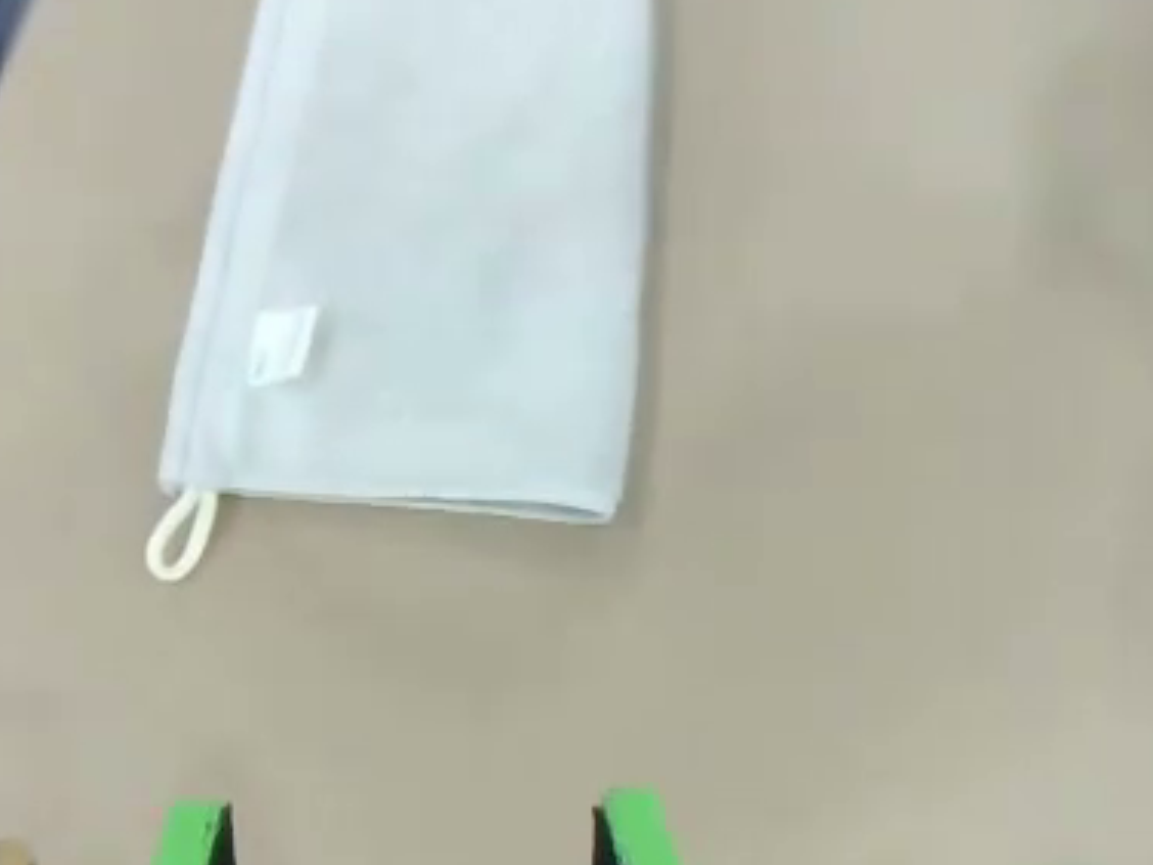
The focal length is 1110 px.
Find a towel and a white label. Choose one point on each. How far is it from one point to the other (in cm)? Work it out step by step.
Towel: pixel (409, 335), depth ≈ 42.2 cm
White label: pixel (280, 345), depth ≈ 42.4 cm
Difference across the image ≈ 5.0 cm
Depth difference = 42.4 − 42.2 = 0.2 cm
Distance = √(difference across the image² + depth difference²) = √(5.0² + 0.2²) = 5.0 cm
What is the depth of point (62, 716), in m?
0.398
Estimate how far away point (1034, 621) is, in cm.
37.9
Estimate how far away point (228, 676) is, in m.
0.397
